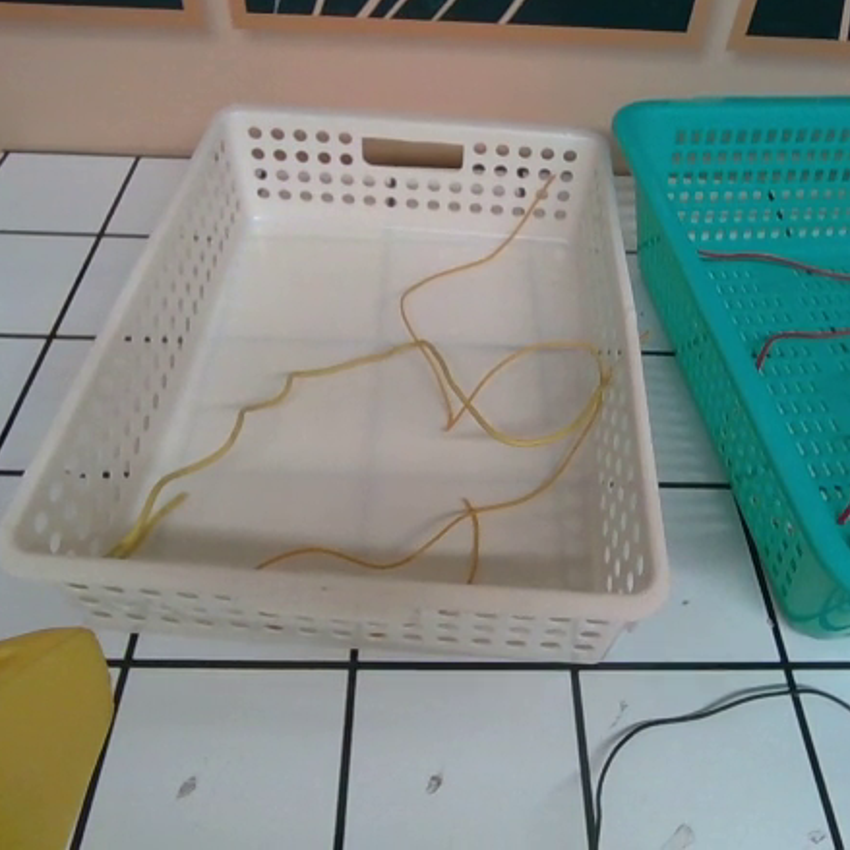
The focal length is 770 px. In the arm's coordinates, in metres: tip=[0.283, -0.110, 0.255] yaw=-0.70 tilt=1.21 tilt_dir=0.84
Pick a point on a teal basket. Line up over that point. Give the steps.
Teal basket: at (730, 386)
Where the gripper would land: below the image
Error right in the image ≈ 0.121 m
Error up in the image ≈ 0.190 m
Image right, in the arm's axes = (cos(yaw), sin(yaw)) = (cos(-0.70), sin(-0.70)) = (0.765, -0.644)
Image up, in the arm's axes = (-sin(yaw), cos(yaw)) = (0.644, 0.765)
Move = error right · image right + error up · image up = 0.121 · (0.765, -0.644) + 0.190 · (0.644, 0.765) = (0.215, 0.067) m
New position = tip + move = (0.283, -0.110) + (0.215, 0.067) = (0.498, -0.043) m
Length of the move = √(0.215² + 0.067²) = 0.225 m
Lined up already (within 0.02 m)? 0.225 ≥ 0.02, so no
